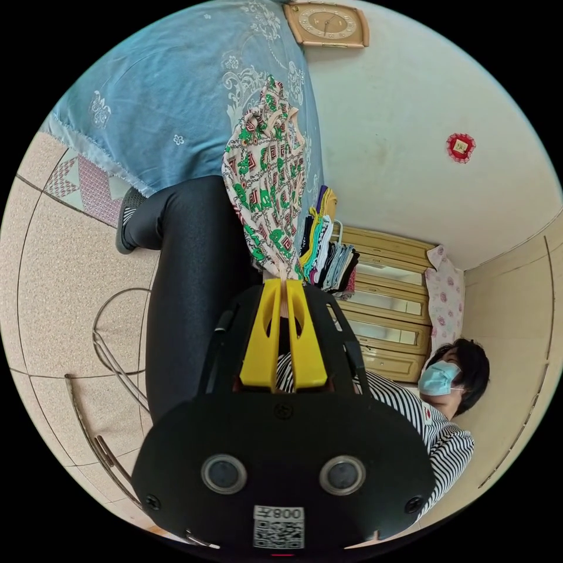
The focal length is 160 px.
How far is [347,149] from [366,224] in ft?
4.47

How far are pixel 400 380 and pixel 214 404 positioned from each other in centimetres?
286.1

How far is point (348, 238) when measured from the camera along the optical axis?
244.8 cm

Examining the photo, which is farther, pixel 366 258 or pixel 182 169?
pixel 366 258

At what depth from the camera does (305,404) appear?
0.161ft

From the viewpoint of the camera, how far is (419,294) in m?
1.99

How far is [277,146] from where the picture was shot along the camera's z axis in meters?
0.51

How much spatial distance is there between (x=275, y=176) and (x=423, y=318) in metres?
2.69

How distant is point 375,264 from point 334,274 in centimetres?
122.5

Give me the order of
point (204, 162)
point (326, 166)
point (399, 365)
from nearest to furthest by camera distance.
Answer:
1. point (204, 162)
2. point (326, 166)
3. point (399, 365)

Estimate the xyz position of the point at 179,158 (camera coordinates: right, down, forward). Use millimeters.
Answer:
(-256, -317, 278)

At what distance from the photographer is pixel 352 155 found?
1.24 m

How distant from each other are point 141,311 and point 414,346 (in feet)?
10.21

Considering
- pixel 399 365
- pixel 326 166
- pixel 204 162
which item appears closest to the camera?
pixel 204 162

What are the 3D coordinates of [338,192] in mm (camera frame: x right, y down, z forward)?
(700, -1213, 1840)

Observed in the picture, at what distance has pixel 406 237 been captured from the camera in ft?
7.22

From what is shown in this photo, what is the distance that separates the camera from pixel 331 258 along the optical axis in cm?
154.3

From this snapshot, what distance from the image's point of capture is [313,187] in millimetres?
1255

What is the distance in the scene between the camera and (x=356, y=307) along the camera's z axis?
2.27 meters

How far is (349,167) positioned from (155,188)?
1.79 m

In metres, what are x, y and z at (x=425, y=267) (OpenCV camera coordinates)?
(2.223, -0.315, 1.991)

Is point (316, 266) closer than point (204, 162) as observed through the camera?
No

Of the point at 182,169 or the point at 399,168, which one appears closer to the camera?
the point at 182,169
